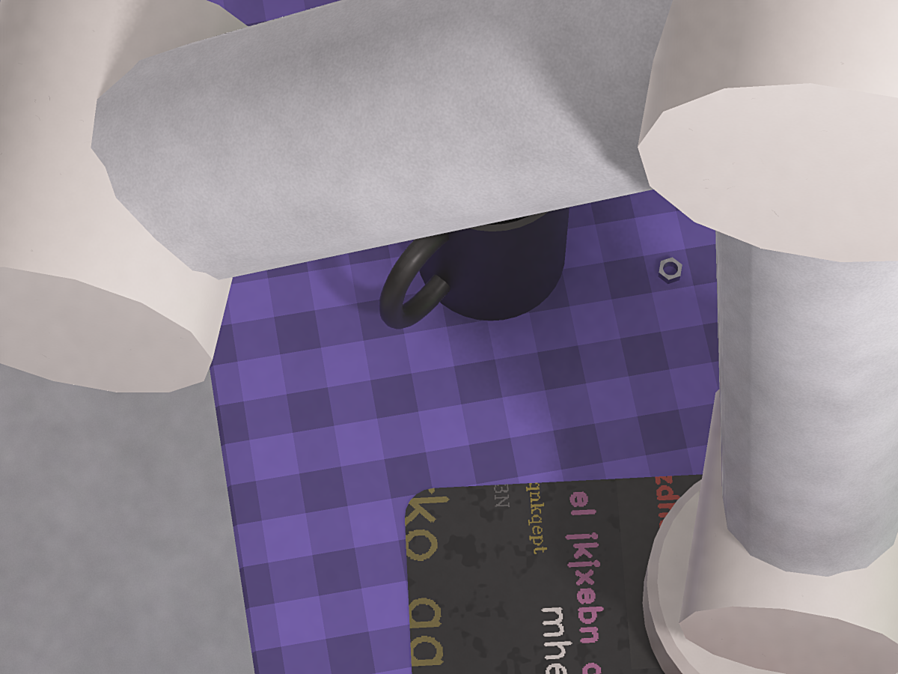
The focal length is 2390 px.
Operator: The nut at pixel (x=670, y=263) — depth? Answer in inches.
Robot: Roughly 42 inches from the viewpoint.
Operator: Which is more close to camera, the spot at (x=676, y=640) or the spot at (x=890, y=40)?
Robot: The spot at (x=890, y=40), it seems.
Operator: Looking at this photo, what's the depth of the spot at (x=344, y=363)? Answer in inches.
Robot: Roughly 41 inches.
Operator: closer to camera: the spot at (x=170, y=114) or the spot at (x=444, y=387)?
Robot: The spot at (x=170, y=114).
